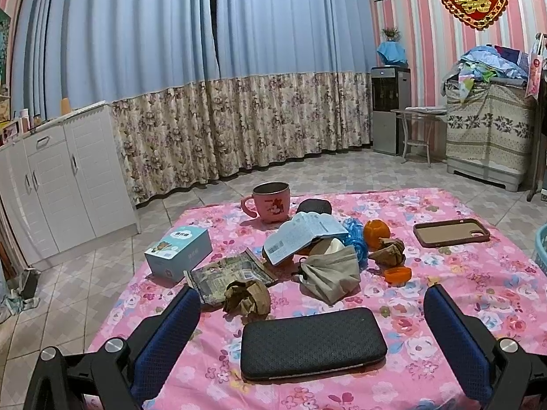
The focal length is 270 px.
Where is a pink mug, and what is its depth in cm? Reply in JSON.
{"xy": [271, 202], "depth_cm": 54.5}
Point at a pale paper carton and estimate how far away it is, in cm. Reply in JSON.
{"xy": [306, 236], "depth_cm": 40.2}
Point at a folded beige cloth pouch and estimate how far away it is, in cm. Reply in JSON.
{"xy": [332, 274], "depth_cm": 35.9}
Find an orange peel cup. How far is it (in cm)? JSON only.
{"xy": [397, 275], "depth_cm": 36.3}
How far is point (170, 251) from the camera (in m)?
0.40
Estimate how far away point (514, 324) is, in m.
0.26
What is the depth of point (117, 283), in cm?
111.0
